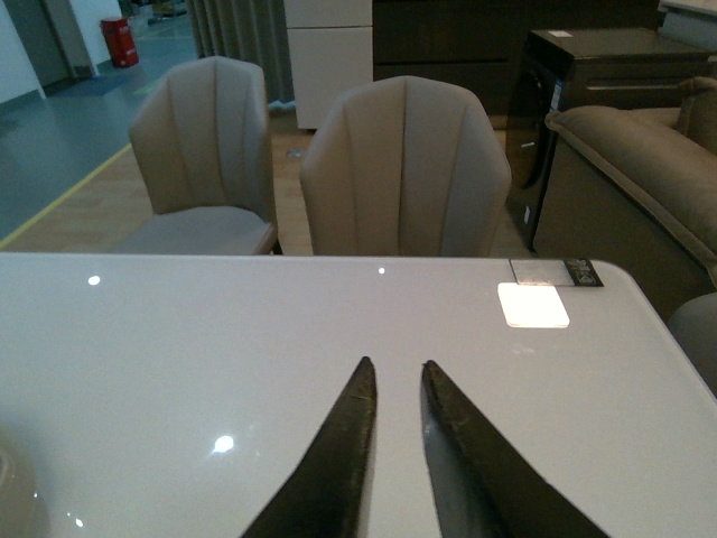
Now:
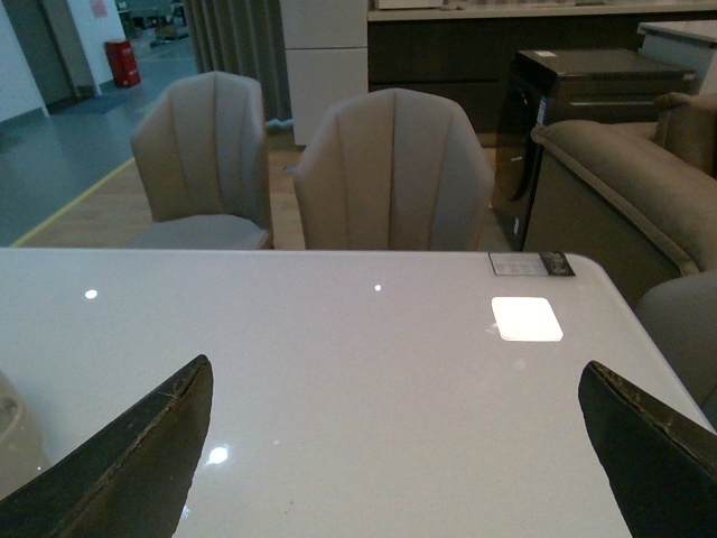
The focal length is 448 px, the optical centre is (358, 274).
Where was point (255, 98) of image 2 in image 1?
[258, 85]
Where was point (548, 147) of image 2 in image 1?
[563, 134]
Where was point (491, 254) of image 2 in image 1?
[512, 261]
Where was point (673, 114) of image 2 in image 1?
[698, 100]
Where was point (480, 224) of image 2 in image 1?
[495, 222]
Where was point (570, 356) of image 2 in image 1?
[598, 376]
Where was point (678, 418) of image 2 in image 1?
on the gripper
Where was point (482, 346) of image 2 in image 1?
[503, 364]
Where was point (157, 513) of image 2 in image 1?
on the gripper
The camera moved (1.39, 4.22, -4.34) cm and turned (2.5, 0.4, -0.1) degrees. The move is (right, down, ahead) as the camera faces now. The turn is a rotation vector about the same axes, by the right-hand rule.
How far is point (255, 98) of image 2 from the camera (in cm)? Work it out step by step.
In image 1: (258, 85)
Lens distortion: small
With the camera's turn undone = (258, 85) rotated by (-2.5, -0.4, 0.1) degrees = (257, 107)
Disparity in y = 107 - 98 = 9 px, too small to triangulate
Depth ≈ 122.9 cm
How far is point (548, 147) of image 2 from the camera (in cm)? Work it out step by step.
In image 1: (563, 134)
Lens distortion: small
With the camera's turn undone = (563, 134) rotated by (-2.5, -0.4, 0.1) degrees = (557, 156)
Disparity in x = 557 - 548 = 9 px, too small to triangulate
Depth ≈ 158.5 cm
